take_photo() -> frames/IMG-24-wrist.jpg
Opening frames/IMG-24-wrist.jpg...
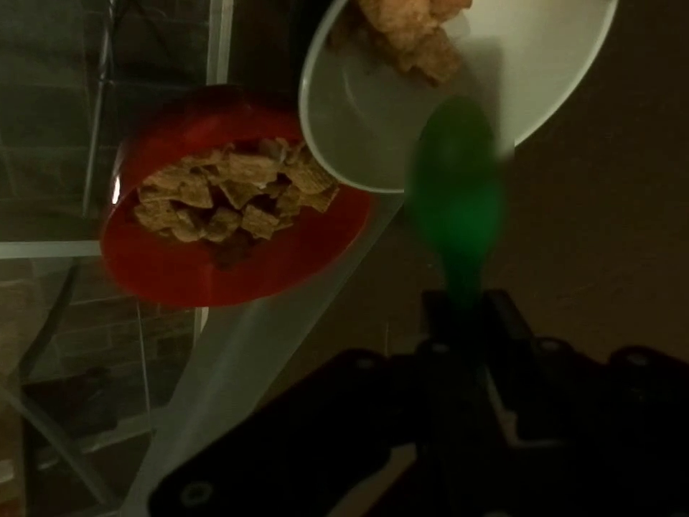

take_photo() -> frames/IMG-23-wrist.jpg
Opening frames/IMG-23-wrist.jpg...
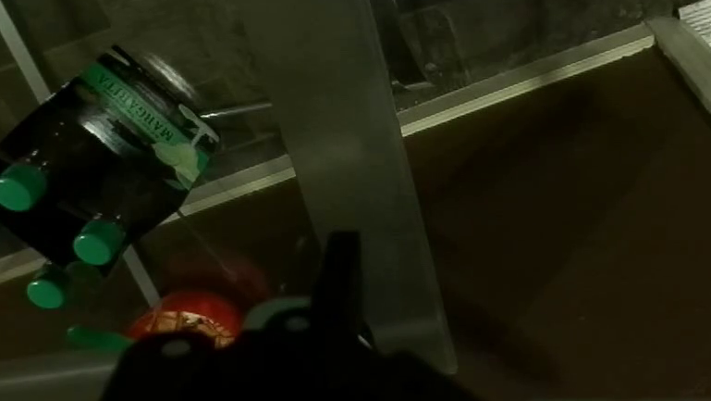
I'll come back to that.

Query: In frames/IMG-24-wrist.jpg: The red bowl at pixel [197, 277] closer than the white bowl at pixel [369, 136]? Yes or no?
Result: no
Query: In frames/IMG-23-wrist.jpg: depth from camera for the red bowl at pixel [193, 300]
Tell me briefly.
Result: Maybe 669 mm.
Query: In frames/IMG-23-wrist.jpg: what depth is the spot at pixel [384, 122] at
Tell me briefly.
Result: Approximately 571 mm.
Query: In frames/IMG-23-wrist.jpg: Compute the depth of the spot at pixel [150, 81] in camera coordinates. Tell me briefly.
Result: It's about 557 mm away.
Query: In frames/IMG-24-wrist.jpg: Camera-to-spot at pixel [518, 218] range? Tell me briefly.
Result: Its depth is about 316 mm.
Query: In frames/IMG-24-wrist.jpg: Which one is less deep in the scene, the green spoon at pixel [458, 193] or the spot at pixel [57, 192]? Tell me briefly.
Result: That's the green spoon at pixel [458, 193].
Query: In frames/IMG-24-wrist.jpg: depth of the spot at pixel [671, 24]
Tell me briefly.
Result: 227 mm.
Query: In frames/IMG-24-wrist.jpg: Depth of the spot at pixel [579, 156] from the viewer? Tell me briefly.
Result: About 275 mm.
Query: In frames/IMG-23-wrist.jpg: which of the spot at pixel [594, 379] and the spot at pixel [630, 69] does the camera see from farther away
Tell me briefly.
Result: The spot at pixel [630, 69] is further.
